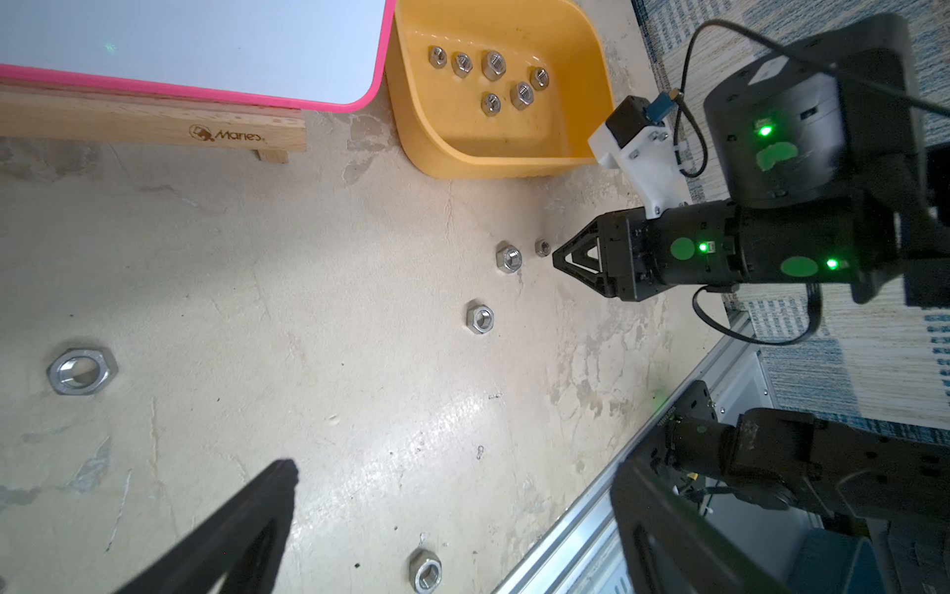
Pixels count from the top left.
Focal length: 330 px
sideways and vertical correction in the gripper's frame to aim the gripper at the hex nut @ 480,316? Right by 0.8 inches; down by 3.1 inches
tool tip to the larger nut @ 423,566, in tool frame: Left by 1.1 inches; down by 8.4 inches; forward by 3.1 inches
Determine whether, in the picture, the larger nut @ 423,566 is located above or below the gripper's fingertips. Below
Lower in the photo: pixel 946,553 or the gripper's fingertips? Pixel 946,553
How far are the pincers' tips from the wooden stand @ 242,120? 8.2 inches
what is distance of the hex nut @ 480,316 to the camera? 12.6 inches
